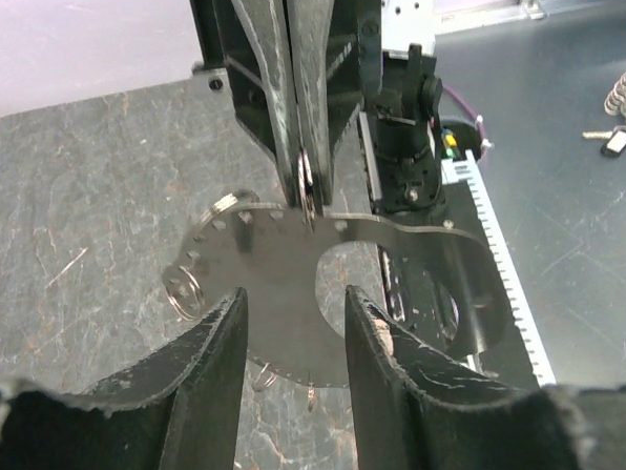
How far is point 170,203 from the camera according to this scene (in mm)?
603

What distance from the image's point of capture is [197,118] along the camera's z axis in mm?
708

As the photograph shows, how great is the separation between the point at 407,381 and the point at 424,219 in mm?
456

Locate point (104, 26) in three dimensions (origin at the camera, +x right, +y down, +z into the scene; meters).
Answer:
(-0.344, -0.343, 0.737)

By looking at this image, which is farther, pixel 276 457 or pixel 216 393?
pixel 276 457

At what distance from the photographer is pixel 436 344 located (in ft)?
1.415

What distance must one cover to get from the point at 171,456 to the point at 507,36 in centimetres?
78.8

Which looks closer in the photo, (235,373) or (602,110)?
(235,373)

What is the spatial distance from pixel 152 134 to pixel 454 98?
45.1cm

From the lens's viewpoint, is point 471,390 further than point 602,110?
No

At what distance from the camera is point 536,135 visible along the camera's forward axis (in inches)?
22.37

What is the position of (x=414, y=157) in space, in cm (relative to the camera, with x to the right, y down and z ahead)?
(12.2, -9.4, 55.1)

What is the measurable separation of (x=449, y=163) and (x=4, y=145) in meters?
0.722

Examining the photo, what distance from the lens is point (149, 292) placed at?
20.51 inches

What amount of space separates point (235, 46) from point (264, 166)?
45.0 cm

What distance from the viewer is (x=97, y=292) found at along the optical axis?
0.534 meters

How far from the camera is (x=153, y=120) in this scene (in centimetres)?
72.4

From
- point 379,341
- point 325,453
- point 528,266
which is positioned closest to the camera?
point 379,341

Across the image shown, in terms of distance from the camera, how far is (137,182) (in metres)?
0.640

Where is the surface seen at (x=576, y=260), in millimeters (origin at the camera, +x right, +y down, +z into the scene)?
(262, 25, 457)

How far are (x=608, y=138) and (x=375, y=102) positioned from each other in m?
0.289

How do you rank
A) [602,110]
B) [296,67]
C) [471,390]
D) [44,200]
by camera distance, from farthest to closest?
1. [44,200]
2. [602,110]
3. [296,67]
4. [471,390]

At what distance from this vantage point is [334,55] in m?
0.162
